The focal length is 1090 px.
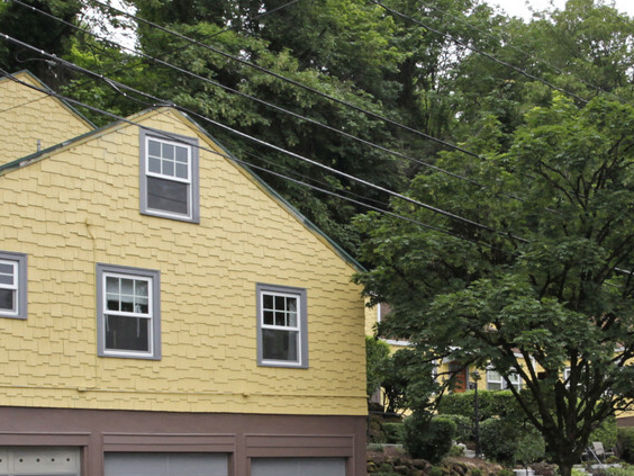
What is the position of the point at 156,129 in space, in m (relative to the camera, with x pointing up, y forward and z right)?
(2.00, 20.30, -2.97)

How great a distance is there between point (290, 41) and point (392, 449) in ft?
55.9

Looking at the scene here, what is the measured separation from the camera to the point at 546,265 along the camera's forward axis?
1992 cm

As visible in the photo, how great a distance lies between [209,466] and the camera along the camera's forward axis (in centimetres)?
1984

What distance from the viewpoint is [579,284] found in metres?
20.4

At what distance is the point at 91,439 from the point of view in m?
18.4

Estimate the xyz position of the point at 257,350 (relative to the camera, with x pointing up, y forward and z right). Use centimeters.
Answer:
(-215, 2070, -112)

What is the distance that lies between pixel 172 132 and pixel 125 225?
2123mm

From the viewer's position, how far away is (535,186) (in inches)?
814

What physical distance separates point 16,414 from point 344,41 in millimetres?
24435

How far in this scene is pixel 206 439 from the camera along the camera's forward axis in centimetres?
1973

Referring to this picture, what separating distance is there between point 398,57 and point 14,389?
84.3 feet

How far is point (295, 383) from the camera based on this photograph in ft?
69.1

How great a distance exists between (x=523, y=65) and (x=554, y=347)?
2918 centimetres

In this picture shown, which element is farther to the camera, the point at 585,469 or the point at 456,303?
the point at 585,469

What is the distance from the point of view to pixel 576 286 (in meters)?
20.5

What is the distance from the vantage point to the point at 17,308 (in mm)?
18063

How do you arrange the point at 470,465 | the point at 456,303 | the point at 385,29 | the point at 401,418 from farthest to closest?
the point at 385,29
the point at 401,418
the point at 470,465
the point at 456,303

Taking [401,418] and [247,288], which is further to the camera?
[401,418]

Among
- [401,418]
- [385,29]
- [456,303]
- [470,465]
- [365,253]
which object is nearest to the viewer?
[456,303]

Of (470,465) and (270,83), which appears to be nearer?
(470,465)

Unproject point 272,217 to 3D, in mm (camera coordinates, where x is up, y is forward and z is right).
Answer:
(396, 21463, -872)

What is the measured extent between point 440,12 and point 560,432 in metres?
28.6
